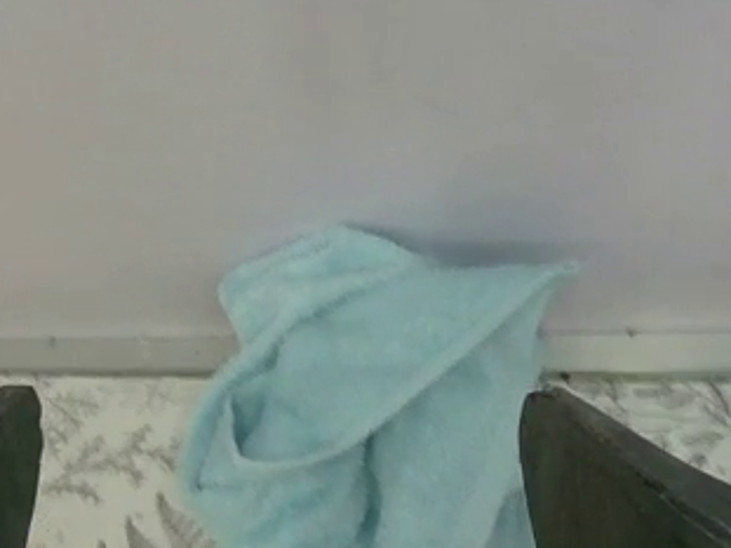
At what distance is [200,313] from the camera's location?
1.776ft

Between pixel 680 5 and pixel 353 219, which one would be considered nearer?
pixel 680 5

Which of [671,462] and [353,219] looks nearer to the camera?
[671,462]

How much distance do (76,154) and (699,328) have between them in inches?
12.00

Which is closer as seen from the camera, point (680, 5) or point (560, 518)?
point (560, 518)

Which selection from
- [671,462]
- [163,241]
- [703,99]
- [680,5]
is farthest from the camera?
[163,241]

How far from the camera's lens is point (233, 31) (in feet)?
1.205

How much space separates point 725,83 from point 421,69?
0.107m

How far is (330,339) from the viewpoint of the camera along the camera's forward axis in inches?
17.41

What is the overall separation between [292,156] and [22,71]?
11.4 cm

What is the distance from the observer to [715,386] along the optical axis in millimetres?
489

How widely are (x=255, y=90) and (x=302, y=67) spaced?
2.3cm

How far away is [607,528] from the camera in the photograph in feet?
0.371

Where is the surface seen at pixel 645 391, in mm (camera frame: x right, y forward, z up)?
(132, 495, -56)

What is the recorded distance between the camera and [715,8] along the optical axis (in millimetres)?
343

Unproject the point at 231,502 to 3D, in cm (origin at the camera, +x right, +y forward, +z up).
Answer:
(-5.8, 43.5, -9.8)

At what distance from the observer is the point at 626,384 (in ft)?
1.640

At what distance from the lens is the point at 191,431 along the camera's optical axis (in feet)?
1.536

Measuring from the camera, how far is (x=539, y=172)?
1.382 feet

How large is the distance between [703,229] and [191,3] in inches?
9.28

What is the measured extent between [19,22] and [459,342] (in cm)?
21.7

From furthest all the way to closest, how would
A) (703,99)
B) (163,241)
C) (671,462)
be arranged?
(163,241), (703,99), (671,462)

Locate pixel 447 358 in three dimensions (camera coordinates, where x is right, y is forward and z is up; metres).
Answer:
(0.034, 0.431, -0.036)
